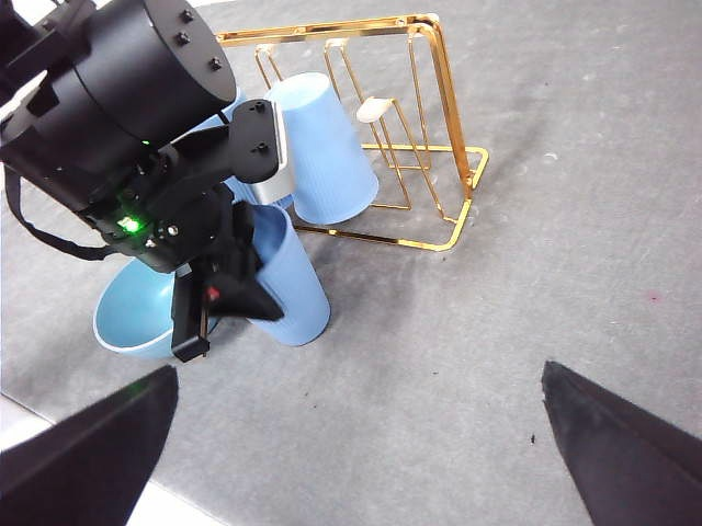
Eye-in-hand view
For the fingertips to be even with the periwinkle-blue ribbed cup near 335,178, the arm must advance 31 cm.
To be in line with the periwinkle-blue ribbed cup near 335,178, the fingertips should slide 2 cm left.
